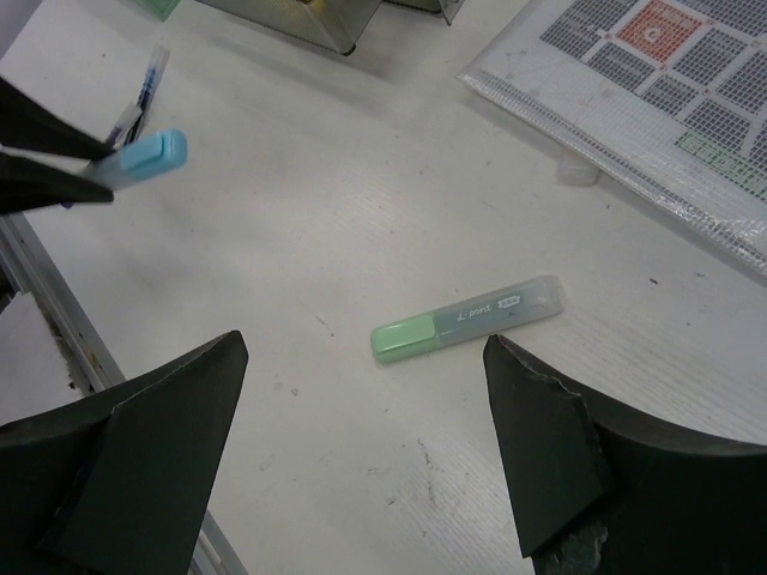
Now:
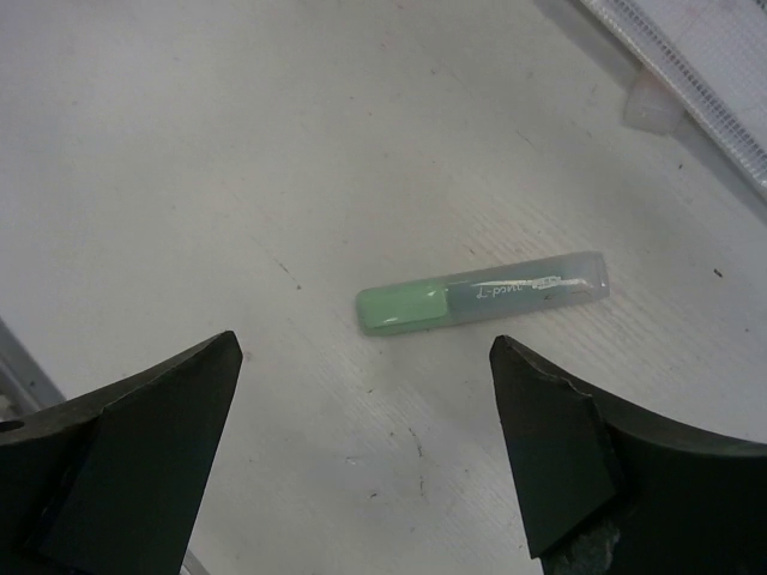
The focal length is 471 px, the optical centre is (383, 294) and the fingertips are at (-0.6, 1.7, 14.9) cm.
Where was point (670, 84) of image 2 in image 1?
[577, 149]
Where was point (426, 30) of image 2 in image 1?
[415, 148]
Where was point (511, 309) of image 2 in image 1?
[486, 328]
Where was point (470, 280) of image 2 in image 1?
[453, 308]
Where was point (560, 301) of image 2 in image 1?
[524, 316]
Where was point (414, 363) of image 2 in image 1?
[418, 383]
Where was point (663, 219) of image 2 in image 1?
[601, 246]
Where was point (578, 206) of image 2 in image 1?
[533, 246]
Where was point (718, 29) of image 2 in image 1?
[603, 110]
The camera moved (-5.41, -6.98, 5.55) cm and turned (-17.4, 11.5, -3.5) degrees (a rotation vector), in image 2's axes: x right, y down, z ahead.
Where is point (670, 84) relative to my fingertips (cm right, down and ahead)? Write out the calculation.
Same point in image 1: (577, 149)
Lens distortion: small
With the camera's turn undone = (577, 149) rotated by (17.4, -11.5, 3.5) degrees = (506, -2)
Disparity in x = 506 - 670 = -164 px
Pixels from centre = 506 - 383 = 123 px
Depth = (focal length · move right - pixels from centre · move ahead) / disparity = (471 · (-5.41) - 123 · 5.55) / (-164) = (-2548.11 - 682.65) / (-164) = -3230.76 / (-164) = 19.7 cm
Right of the camera ≈ 12.2 cm
Down from the camera ≈ -8.9 cm
Offset = (right, down, depth) - fingertips = (12.2, -8.9, 19.7) - (-0.6, 1.7, 14.9) = (12.8, -10.6, 4.8) cm
Would closing now pinch that exact spot? no
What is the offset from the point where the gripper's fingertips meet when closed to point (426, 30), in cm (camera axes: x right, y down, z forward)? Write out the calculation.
Same point in image 1: (415, 148)
Lens distortion: small
With the camera's turn undone = (415, 148) rotated by (17.4, -11.5, 3.5) degrees = (332, -33)
Disparity in x = 332 - 426 = -94 px
Pixels from centre = 332 - 383 = -51 px
Depth = (focal length · move right - pixels from centre · move ahead) / disparity = (471 · (-5.41) - (-51) · 5.55) / (-94) = (-2548.11 - (-283.05)) / (-94) = -2265.06 / (-94) = 24.1 cm
Right of the camera ≈ 2.2 cm
Down from the camera ≈ -13.7 cm
Offset = (right, down, depth) - fingertips = (2.2, -13.7, 24.1) - (-0.6, 1.7, 14.9) = (2.8, -15.4, 9.2) cm
Would closing now pinch that exact spot? no
